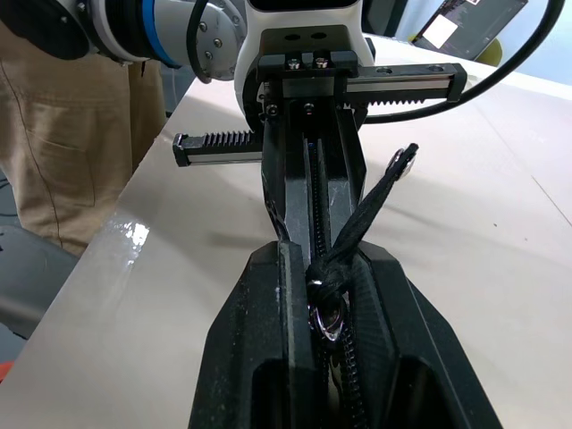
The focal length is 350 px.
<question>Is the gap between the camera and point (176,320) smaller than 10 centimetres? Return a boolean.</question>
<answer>False</answer>
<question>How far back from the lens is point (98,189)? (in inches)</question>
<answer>Roughly 27.0 inches.</answer>
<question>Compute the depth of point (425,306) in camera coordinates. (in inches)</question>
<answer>2.6 inches, roughly.</answer>
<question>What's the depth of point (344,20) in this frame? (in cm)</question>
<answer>Maybe 13.7 centimetres.</answer>
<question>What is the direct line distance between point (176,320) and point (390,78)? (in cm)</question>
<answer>Close to 14.8 centimetres.</answer>
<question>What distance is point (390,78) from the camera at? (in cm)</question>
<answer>Approximately 13.0 centimetres.</answer>
